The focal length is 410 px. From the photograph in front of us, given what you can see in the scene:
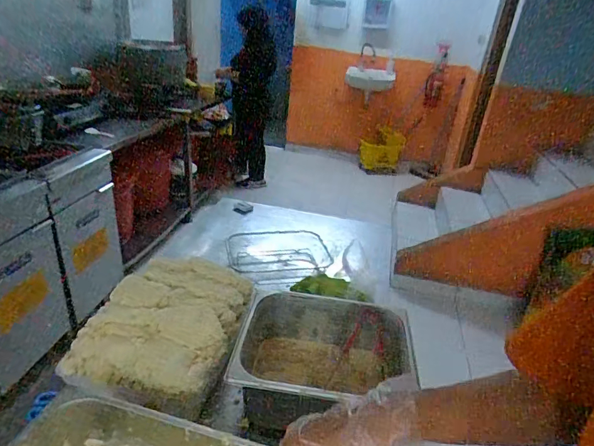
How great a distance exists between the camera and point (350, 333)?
35.96 inches

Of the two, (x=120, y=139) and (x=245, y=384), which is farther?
(x=120, y=139)

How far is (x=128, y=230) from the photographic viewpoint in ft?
8.626

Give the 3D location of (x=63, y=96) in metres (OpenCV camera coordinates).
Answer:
(-1.332, -0.721, 2.351)

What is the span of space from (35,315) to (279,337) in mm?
1339

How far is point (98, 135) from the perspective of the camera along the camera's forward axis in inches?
99.94

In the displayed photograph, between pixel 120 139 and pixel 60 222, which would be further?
pixel 120 139

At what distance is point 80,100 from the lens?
2410 millimetres

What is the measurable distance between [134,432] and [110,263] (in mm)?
1857

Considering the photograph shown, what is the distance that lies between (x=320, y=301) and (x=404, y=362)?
0.732 ft

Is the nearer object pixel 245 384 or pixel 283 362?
pixel 245 384

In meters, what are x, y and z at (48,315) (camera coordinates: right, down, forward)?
(-1.062, 0.393, 1.762)

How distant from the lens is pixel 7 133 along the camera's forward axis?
1.755 metres

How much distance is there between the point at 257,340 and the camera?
900mm

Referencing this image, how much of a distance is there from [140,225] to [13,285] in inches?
42.29

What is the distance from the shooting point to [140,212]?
2.707m

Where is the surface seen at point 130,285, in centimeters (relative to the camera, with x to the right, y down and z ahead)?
(-35.5, 13.3, 87.9)

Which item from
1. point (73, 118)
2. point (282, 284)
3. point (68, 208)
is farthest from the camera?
point (73, 118)

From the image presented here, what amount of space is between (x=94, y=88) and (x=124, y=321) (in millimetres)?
2135

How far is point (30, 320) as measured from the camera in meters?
1.704

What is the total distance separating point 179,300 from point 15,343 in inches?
48.69

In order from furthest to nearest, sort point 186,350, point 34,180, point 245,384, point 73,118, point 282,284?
point 73,118
point 34,180
point 282,284
point 186,350
point 245,384

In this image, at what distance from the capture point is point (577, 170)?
79.38 inches
